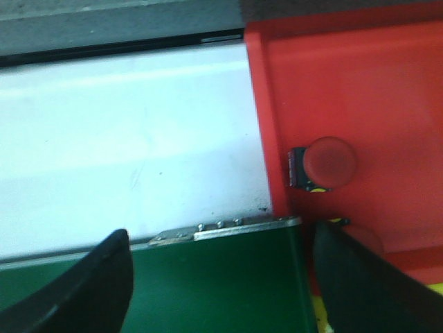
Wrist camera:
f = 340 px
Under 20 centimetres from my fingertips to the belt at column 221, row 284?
Yes
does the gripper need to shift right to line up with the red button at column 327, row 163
Yes
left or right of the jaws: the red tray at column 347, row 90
right
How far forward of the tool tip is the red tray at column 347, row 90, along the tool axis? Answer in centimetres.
23.0
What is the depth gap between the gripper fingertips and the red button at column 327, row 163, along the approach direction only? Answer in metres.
0.127
